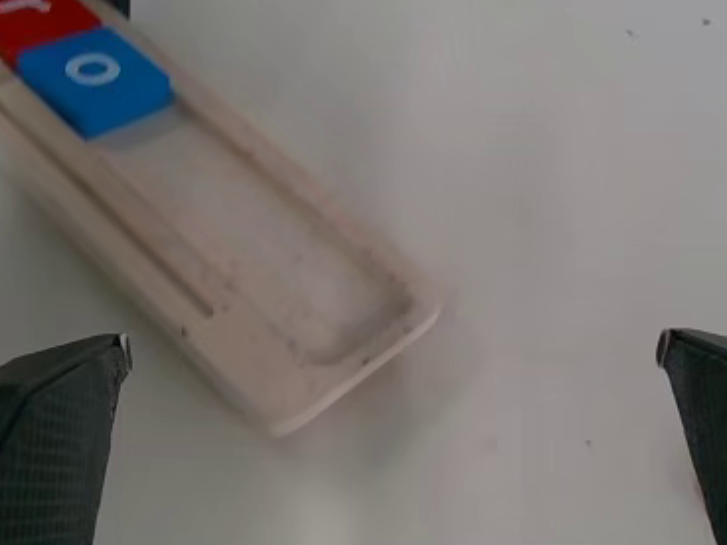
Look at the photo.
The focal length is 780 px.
Q: How far off is pixel [190, 287] from whoever took this picture, in cm? Digits only.
A: 19.7
Q: In this image, which is closer: pixel [417, 305] or pixel [38, 18]?
A: pixel [417, 305]
Q: Distance of pixel [384, 160] from the lens, in cm? Digits only.
A: 25.0
Q: distance from camera to pixel [516, 263], in cm? Digits only.
A: 23.0
Q: Who's farther from the camera here, pixel [510, 204] or pixel [405, 384]?
A: pixel [510, 204]
